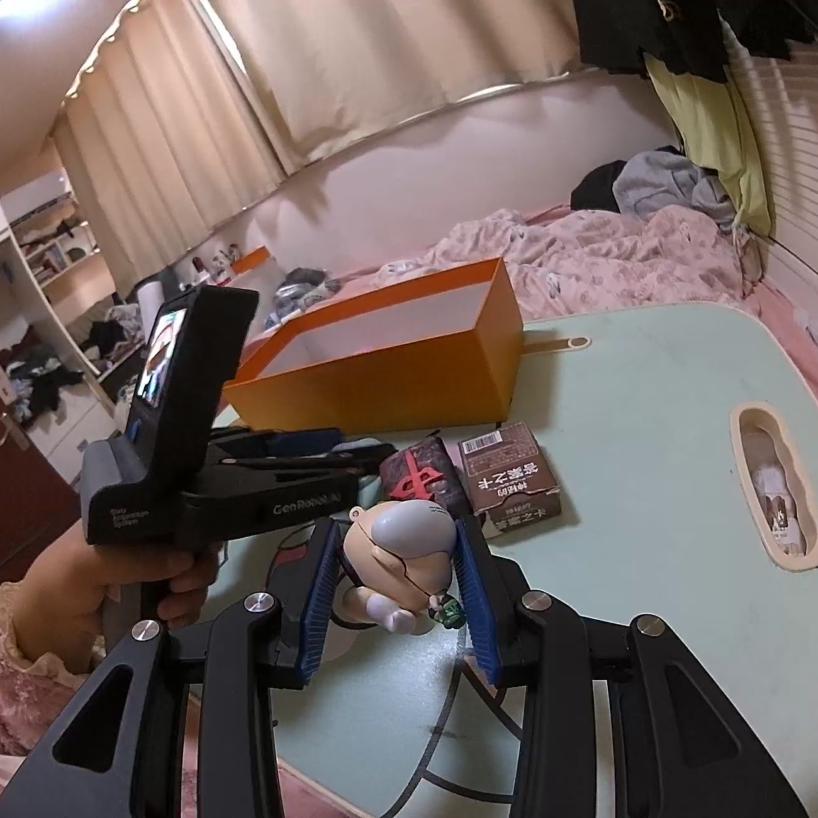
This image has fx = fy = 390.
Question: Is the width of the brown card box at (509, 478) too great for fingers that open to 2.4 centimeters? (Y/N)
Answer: Y

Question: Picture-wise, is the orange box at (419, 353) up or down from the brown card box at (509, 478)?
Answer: Up

